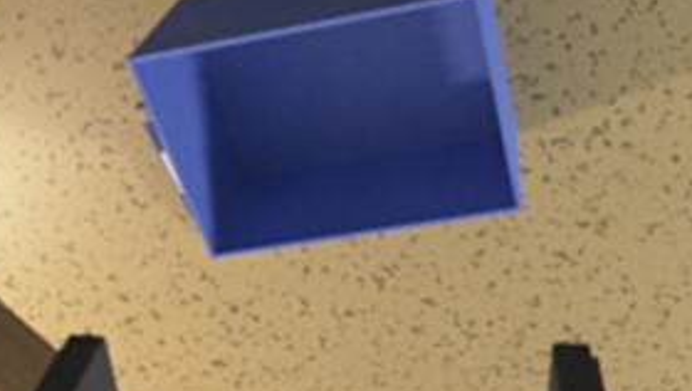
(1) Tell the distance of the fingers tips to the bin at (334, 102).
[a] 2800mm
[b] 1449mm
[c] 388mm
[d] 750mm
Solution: c
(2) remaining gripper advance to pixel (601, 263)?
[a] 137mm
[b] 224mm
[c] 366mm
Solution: c
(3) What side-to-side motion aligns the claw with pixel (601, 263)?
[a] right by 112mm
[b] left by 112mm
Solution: a
